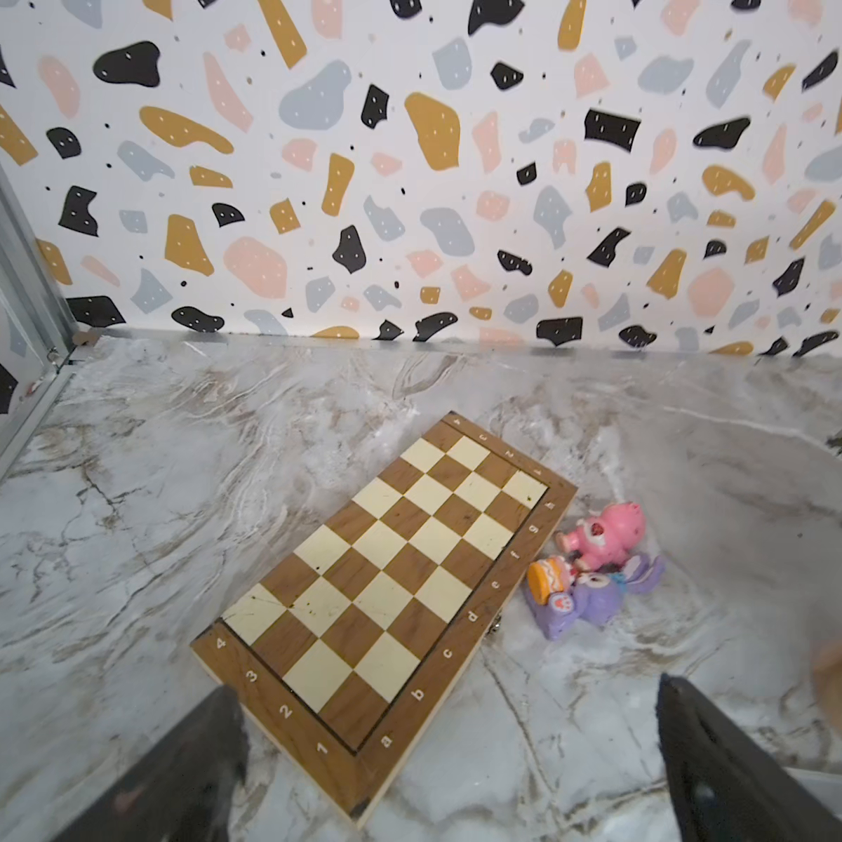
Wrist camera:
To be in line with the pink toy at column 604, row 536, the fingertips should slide 4 inches right.
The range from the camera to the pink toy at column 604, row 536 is 13 inches.
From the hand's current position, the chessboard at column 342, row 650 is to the left.
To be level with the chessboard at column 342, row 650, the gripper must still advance 5 inches.
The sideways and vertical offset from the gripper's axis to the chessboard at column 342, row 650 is 2 inches left and 5 inches down.
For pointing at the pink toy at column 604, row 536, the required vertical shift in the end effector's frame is down.
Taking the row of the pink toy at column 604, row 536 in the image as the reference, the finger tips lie below it.
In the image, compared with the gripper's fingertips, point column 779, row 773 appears lower.
